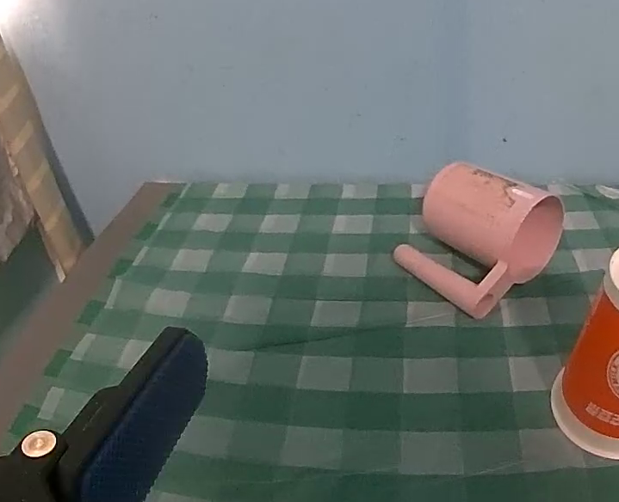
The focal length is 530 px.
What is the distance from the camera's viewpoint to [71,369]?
0.377m

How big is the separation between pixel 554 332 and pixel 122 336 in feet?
1.069

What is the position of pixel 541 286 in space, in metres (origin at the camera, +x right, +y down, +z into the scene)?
(0.178, 0.031, 0.383)

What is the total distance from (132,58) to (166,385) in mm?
510

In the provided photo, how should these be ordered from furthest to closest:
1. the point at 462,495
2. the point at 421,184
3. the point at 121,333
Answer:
the point at 421,184
the point at 121,333
the point at 462,495

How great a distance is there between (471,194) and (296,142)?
21.6cm

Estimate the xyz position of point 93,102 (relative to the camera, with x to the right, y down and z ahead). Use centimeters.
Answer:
(-26.1, -16.2, 57.1)

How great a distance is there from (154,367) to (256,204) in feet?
1.461

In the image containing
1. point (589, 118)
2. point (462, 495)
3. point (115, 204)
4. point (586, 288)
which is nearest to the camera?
point (462, 495)

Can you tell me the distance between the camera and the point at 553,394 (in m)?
0.298

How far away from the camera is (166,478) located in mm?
297

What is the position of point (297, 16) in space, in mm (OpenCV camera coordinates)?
(-17, -215, 457)

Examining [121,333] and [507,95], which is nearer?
[121,333]

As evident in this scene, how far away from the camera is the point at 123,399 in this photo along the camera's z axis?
8.9 centimetres

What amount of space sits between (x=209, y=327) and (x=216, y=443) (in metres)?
0.108

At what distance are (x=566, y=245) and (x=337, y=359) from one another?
0.731 feet

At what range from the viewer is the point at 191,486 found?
0.292 m

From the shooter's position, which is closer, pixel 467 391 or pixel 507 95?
pixel 467 391

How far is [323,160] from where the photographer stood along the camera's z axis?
0.543m

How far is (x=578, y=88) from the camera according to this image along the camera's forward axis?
0.429 m

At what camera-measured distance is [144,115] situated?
1.849 ft

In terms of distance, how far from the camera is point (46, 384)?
366 millimetres

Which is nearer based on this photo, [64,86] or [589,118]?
[589,118]
